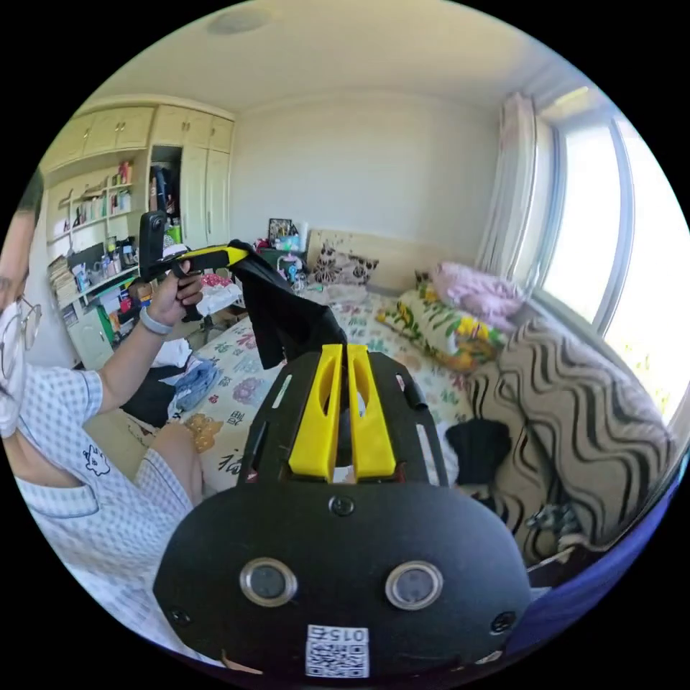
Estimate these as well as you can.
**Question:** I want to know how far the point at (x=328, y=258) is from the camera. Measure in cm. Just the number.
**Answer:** 240

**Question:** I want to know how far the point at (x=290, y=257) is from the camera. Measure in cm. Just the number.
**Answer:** 233

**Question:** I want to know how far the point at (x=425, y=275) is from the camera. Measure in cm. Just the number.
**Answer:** 224

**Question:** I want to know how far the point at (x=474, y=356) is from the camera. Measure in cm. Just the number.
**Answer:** 125

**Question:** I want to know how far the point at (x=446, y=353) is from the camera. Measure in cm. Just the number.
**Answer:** 129

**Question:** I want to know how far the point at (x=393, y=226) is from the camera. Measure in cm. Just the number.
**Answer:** 222

